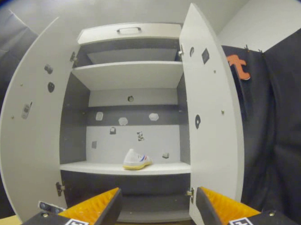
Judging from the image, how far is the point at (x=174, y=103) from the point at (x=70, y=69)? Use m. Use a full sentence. The vector from the point at (x=174, y=103) to the point at (x=70, y=69) has a length of 0.560 m.
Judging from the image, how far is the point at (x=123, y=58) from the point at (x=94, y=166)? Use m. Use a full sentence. The vector from the point at (x=123, y=58) to the point at (x=94, y=166) has a length of 0.636 m.
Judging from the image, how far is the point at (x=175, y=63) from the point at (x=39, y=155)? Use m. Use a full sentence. The vector from the point at (x=175, y=63) to the point at (x=39, y=155) has a length of 0.620 m.
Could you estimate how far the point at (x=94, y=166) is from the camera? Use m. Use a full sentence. Seen from the camera, the point at (x=94, y=166) lies at a depth of 0.502 m.
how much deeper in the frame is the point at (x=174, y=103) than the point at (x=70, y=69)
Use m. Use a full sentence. The distance from the camera to the point at (x=174, y=103) minus the distance to the point at (x=70, y=69) comes out to 0.262 m.
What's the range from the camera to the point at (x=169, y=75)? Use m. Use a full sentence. The camera sees the point at (x=169, y=75) at a depth of 0.669 m.
